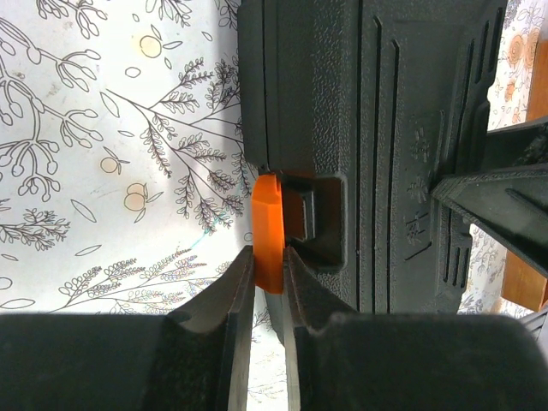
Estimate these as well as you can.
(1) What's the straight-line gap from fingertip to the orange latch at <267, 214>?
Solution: 0.030 meters.
